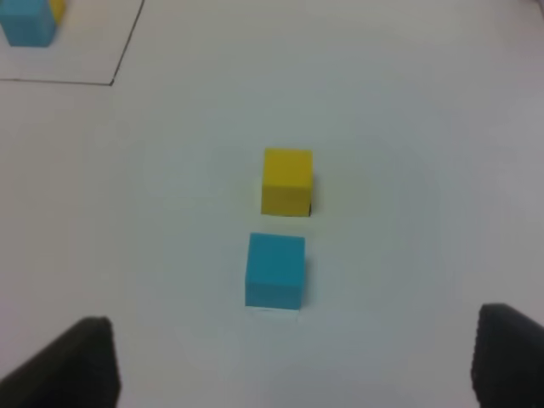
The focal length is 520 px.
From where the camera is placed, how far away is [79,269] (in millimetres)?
397

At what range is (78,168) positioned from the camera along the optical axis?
0.459 metres

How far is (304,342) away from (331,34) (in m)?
0.385

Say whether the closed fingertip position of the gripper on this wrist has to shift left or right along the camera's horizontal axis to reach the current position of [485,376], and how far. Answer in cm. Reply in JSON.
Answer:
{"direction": "right", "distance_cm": 4.3}

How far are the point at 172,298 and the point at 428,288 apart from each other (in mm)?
198

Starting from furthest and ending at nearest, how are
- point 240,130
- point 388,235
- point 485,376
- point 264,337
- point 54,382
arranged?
point 240,130, point 388,235, point 264,337, point 485,376, point 54,382

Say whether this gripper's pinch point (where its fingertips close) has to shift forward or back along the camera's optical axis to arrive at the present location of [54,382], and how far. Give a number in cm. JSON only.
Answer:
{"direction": "back", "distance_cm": 3.0}

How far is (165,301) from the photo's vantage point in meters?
0.386

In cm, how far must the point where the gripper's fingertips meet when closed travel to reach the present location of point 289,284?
24.4

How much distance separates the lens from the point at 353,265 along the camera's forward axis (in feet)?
1.366

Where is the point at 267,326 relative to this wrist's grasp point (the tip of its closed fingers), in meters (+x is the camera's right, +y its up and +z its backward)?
(-0.007, -0.059, -0.258)

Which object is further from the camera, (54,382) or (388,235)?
(388,235)

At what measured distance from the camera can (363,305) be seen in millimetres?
394

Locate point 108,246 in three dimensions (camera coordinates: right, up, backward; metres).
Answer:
(-0.131, -0.033, -0.412)

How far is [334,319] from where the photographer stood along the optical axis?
386 mm

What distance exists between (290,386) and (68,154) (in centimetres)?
28.3

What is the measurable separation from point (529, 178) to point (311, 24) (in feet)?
0.991

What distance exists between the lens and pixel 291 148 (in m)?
0.493

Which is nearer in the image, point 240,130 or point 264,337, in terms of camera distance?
point 264,337

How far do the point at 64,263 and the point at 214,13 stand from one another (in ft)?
1.193

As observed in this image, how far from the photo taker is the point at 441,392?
0.357 meters

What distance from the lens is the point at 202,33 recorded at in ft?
1.954

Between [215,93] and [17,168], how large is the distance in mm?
199

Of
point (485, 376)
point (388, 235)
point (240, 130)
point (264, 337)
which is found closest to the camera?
point (485, 376)

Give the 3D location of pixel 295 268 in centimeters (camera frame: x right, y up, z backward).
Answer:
(1.5, -4.5, -37.0)

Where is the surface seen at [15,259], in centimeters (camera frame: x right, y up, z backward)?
(-19.7, -4.2, -39.9)
